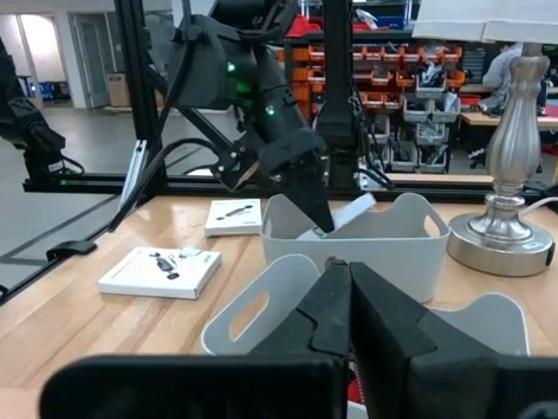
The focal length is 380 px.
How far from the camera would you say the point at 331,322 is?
0.068 m

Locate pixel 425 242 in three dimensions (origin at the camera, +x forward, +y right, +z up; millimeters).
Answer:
(366, 144, -32)

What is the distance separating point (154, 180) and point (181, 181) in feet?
0.193

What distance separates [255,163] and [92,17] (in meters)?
5.573

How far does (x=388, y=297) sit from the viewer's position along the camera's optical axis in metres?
0.078

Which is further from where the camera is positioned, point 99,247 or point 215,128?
point 215,128

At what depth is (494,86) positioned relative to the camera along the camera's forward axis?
9.964ft

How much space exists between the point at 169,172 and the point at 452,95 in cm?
166.2

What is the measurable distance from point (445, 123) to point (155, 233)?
1.852 m

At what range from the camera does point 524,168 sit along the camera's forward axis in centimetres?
43.2

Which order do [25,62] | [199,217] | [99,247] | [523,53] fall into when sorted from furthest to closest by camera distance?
[25,62]
[199,217]
[99,247]
[523,53]

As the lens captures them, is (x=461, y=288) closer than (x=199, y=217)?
Yes

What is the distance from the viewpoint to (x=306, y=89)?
259.1 centimetres

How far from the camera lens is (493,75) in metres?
3.016

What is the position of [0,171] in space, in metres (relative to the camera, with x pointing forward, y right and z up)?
(3.936, -2.704, 0.373)

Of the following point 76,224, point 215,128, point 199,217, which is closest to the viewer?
point 199,217

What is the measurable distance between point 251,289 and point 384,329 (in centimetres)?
24.6

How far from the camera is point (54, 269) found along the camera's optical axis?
0.507 meters

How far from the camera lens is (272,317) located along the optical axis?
0.332 m

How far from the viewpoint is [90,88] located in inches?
200.61

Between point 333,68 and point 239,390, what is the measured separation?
62.4 cm

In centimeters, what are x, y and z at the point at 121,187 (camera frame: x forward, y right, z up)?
(77.8, -30.8, 4.3)

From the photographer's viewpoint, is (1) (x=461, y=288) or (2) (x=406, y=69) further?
(2) (x=406, y=69)
